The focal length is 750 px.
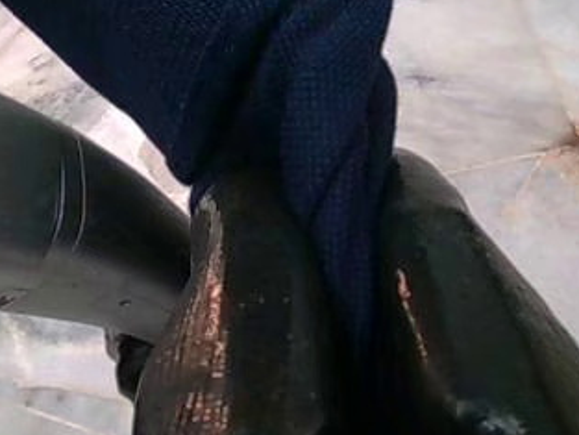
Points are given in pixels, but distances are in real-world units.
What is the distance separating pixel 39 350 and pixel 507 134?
0.626 meters

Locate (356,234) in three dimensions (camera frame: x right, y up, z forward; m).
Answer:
(0.006, -0.002, 0.068)

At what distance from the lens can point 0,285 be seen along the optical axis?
318 millimetres

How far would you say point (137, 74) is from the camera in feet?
0.282

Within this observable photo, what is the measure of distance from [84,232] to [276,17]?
0.903 ft

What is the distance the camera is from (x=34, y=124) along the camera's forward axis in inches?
12.49

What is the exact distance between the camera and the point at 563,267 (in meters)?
0.837

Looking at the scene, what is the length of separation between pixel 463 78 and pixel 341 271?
954mm

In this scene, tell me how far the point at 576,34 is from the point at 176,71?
99.6cm

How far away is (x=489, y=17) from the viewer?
39.90 inches

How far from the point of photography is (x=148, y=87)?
85 mm

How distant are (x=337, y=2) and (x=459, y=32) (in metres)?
0.993

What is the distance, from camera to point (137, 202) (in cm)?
36.8

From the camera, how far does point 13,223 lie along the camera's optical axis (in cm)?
29.9

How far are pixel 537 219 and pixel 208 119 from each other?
84.2cm

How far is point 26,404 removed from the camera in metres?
0.845

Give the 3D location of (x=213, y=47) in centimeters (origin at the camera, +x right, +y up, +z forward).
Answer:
(-0.8, 1.7, 7.6)

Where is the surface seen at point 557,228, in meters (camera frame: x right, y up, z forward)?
(0.305, -0.013, 0.859)
